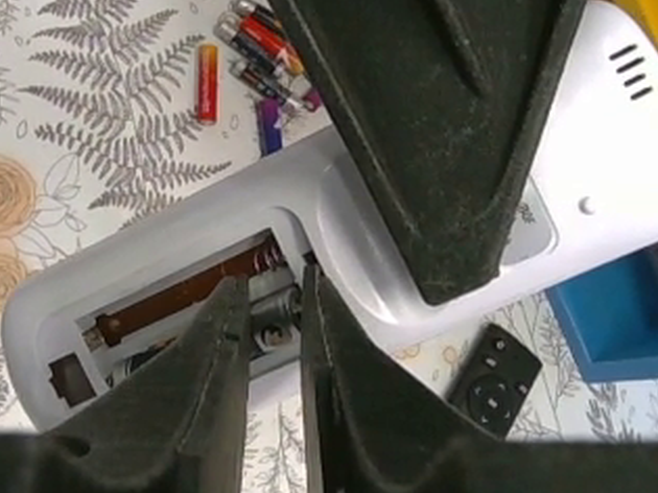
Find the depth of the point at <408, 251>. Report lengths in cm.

It's about 13.9 cm away.

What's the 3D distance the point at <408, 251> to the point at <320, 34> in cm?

3.9 cm

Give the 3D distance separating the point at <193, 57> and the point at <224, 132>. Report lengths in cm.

Roughly 4.4 cm.

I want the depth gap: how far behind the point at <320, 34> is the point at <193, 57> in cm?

Just about 29.8 cm.

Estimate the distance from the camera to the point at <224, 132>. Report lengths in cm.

Roughly 42.9 cm.

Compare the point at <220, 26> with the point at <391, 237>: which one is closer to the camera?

The point at <391, 237> is closest.

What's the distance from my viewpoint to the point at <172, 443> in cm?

I'd say 7.6 cm.

